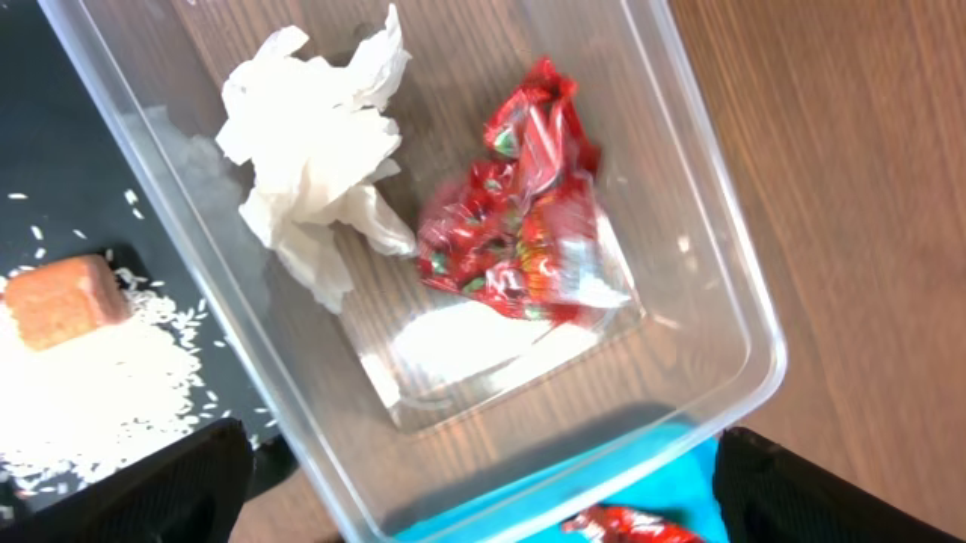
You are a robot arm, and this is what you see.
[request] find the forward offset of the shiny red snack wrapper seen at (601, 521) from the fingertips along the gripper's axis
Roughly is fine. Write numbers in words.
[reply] Thirteen centimetres
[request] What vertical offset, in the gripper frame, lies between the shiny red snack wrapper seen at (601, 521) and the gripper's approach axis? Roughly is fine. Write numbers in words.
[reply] Down nineteen centimetres
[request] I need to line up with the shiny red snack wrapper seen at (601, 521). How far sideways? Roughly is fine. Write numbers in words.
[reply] Right seven centimetres
